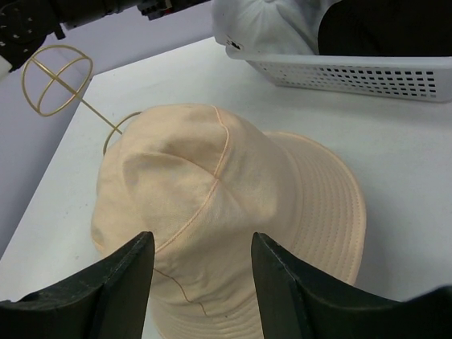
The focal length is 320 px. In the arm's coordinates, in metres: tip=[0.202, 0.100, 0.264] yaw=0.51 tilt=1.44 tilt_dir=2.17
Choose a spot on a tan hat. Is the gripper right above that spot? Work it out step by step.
Tan hat: at (192, 176)
Going straight down, the gripper lands at: (330, 318)
Offset right in the picture: about -0.031 m
Offset up in the picture: about 0.067 m
Picture right, in the arm's axes = (cos(yaw), sin(yaw)) = (cos(0.51), sin(0.51)) = (0.873, 0.488)
Picture up, in the arm's axes = (-sin(yaw), cos(yaw)) = (-0.488, 0.873)
Move = offset right * picture right + offset up * picture up = -0.031 * (0.873, 0.488) + 0.067 * (-0.488, 0.873) = (-0.060, 0.043) m
New position = tip + move = (0.202, 0.100) + (-0.060, 0.043) = (0.142, 0.143) m
Length of the move = sqrt((-0.060)^2 + 0.043^2) = 0.074 m
Lined up (within 0.02 m)? 0.074 >= 0.02, so no
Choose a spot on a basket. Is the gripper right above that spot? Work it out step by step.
Basket: at (430, 79)
Going straight down, the gripper lands at: (330, 318)
Offset right in the picture: about 0.168 m
Offset up in the picture: about 0.228 m
Picture right, in the arm's axes = (cos(yaw), sin(yaw)) = (cos(0.51), sin(0.51)) = (0.873, 0.488)
Picture up, in the arm's axes = (-sin(yaw), cos(yaw)) = (-0.488, 0.873)
Move = offset right * picture right + offset up * picture up = 0.168 * (0.873, 0.488) + 0.228 * (-0.488, 0.873) = (0.035, 0.281) m
New position = tip + move = (0.202, 0.100) + (0.035, 0.281) = (0.237, 0.381) m
Length of the move = sqrt(0.035^2 + 0.281^2) = 0.283 m
Lined up (within 0.02 m)? 0.283 >= 0.02, so no
